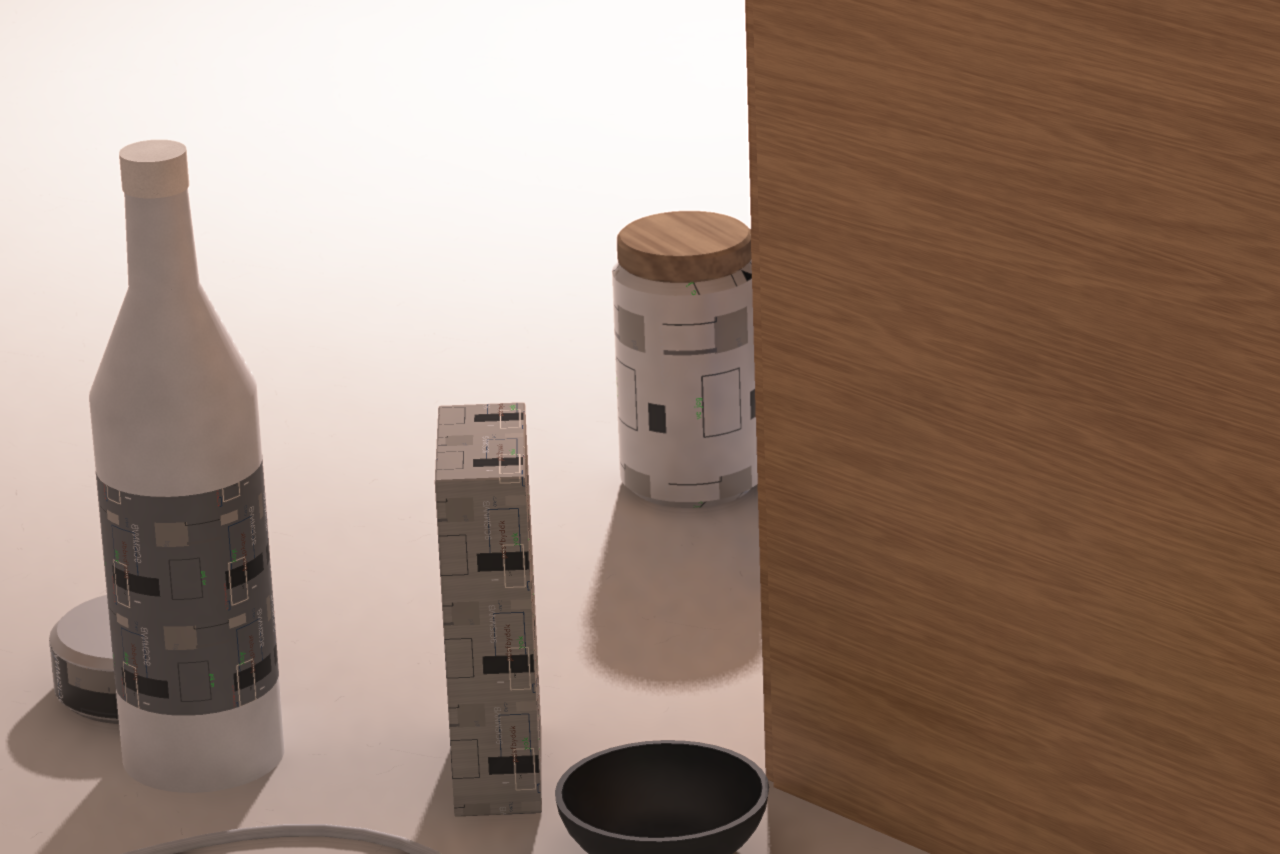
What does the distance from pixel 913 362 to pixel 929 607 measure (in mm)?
113

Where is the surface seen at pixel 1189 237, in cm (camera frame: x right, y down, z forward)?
(21.6, -7.5, 170.5)

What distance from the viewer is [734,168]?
2758mm

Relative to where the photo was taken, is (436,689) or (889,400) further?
(436,689)

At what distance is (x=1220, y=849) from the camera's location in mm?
1796

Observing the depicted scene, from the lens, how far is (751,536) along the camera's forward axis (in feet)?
7.355

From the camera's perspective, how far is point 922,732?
6.249ft

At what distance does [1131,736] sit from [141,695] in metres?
0.470

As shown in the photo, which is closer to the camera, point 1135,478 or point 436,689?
point 1135,478

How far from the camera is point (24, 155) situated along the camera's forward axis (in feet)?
9.282

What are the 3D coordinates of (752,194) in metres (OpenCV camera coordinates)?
(0.049, -0.101, 1.882)

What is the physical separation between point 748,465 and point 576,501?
9.4 cm

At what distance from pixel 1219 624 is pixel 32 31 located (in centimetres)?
151.7

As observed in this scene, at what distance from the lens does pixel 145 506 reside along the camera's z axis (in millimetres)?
1948

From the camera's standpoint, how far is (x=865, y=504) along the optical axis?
6.187ft

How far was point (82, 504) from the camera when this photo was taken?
231.0 cm

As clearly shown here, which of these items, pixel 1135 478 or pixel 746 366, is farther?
pixel 746 366
